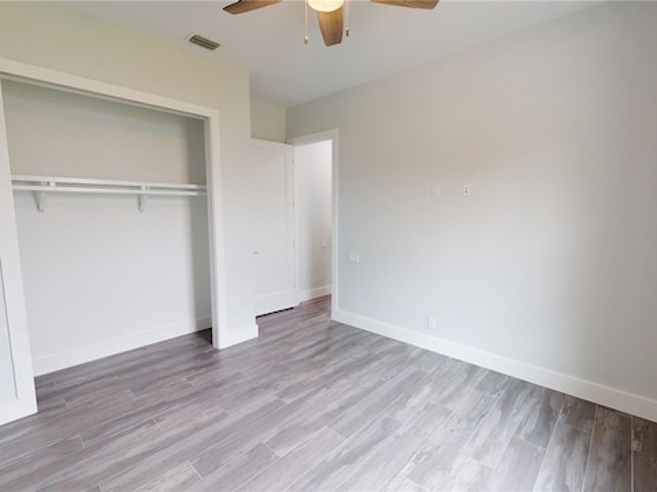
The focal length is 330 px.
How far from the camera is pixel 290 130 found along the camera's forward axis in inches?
178

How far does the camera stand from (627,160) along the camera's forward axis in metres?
2.20

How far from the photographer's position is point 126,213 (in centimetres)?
318

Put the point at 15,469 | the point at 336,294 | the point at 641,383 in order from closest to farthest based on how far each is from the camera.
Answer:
the point at 15,469 < the point at 641,383 < the point at 336,294

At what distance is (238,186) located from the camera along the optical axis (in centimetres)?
336

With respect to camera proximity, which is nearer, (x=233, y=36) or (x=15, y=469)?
(x=15, y=469)

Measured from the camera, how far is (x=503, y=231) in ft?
9.09

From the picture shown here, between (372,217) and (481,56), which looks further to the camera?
(372,217)

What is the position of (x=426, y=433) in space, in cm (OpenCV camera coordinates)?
(63, 122, 212)

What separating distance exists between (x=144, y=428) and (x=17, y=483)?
612mm

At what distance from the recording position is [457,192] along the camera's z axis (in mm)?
3014

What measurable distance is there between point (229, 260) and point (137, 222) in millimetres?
972

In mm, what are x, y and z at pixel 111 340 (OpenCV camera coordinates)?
(-2100, 919, 3156)

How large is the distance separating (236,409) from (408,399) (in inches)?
50.7

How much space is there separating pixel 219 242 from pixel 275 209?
135 cm

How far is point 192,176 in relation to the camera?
3.59 m

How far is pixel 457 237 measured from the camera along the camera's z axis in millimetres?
3044

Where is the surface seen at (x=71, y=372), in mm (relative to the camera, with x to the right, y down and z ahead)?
(-2232, 1100, 2835)

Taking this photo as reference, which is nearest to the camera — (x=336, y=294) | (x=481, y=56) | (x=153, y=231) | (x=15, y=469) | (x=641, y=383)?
(x=15, y=469)

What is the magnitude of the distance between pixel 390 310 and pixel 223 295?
181 centimetres

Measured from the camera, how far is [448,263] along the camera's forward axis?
313 centimetres

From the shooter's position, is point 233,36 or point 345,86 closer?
point 233,36

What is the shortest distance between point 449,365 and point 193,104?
337cm
